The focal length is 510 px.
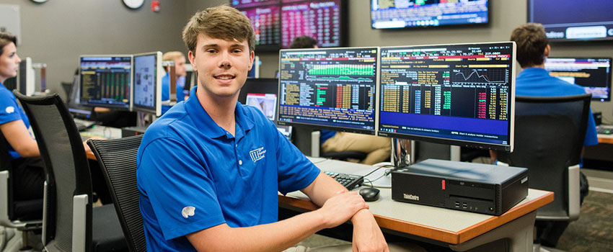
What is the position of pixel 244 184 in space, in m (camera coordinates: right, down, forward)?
(-0.17, 0.16, 1.39)

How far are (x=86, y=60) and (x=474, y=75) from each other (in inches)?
120

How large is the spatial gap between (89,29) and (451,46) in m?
5.47

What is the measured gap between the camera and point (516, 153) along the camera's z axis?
7.27 feet

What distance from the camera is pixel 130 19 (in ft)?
21.3

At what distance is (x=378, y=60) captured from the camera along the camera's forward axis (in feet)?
6.54

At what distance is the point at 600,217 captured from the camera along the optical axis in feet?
11.3

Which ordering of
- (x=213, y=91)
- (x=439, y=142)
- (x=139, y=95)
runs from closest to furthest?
(x=213, y=91) → (x=439, y=142) → (x=139, y=95)

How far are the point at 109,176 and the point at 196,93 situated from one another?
327mm

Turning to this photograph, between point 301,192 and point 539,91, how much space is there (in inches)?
56.6

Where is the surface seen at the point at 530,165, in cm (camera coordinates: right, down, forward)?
(97, 17, 220)

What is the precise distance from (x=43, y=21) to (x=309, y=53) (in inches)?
185

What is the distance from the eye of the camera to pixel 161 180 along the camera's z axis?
1204 mm

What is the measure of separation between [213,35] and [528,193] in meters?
1.16

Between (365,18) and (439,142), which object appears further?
(365,18)

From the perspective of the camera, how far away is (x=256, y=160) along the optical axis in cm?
145

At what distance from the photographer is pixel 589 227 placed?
3.22 metres

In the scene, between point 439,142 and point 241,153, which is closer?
point 241,153

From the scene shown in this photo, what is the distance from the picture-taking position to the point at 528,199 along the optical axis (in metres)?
1.64

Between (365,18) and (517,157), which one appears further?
(365,18)

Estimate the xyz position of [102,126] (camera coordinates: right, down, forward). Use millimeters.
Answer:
(-1580, 3, 3939)

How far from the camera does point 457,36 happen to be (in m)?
4.62

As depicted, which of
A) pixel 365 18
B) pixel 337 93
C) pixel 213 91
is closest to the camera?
pixel 213 91
